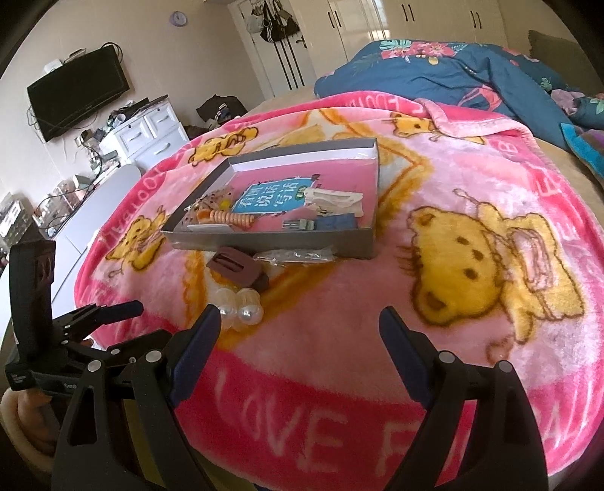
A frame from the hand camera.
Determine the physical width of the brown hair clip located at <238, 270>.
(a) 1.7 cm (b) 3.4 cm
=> (b) 3.4 cm
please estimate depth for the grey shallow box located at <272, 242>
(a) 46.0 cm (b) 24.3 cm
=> (b) 24.3 cm
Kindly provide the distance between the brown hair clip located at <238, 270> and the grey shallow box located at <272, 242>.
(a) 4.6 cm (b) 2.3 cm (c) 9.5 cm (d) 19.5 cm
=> (a) 4.6 cm
